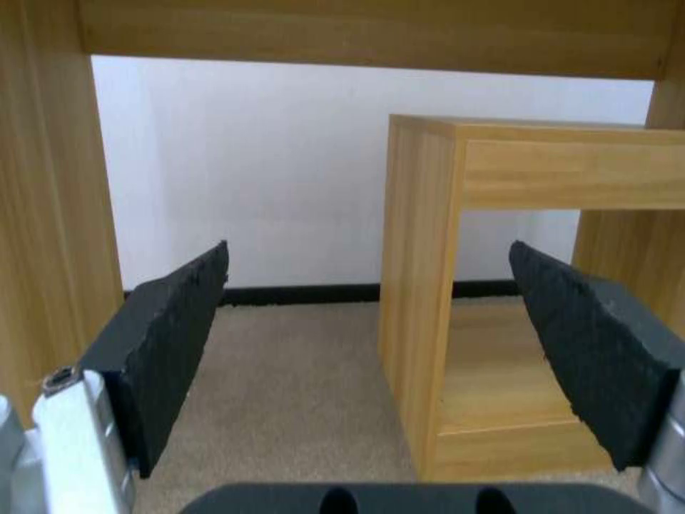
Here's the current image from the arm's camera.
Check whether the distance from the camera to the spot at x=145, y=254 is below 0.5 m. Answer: Nope
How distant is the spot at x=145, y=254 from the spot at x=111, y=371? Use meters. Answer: It comes to 1.133 m.
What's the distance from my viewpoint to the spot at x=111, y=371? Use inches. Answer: 2.8 in, roughly.
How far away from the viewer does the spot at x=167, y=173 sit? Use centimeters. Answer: I'd estimate 100.6 cm.
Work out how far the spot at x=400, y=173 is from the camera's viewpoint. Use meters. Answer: 0.699 m from the camera.
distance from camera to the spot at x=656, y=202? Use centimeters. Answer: 51.2 cm.
